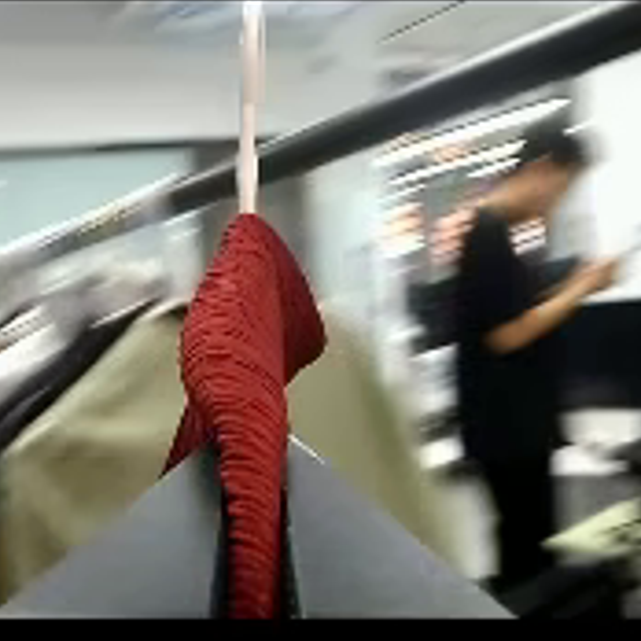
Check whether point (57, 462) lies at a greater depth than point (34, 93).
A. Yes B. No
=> B
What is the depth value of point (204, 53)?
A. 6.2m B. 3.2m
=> A
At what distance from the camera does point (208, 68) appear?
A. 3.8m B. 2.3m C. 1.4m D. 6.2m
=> D
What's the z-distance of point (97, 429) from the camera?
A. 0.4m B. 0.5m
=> B
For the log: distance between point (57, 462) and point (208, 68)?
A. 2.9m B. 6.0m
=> B
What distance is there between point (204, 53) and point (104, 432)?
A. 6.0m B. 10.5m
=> A
